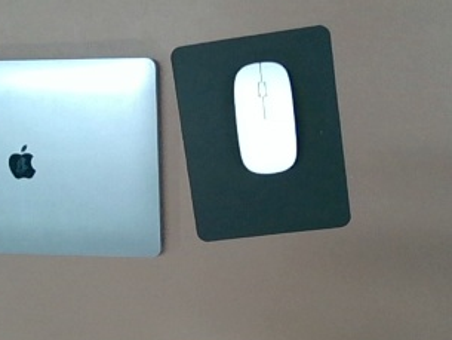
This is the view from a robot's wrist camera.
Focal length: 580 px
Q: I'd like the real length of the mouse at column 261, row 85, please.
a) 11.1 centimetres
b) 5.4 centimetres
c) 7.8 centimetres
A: a
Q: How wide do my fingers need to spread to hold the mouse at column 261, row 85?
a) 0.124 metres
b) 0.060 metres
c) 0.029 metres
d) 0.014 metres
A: b
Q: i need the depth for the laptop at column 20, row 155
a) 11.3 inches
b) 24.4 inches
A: b
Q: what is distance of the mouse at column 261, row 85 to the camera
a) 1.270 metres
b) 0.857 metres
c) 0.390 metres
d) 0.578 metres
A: d
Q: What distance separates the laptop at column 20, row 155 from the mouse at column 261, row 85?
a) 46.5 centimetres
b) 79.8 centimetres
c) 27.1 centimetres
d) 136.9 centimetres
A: c
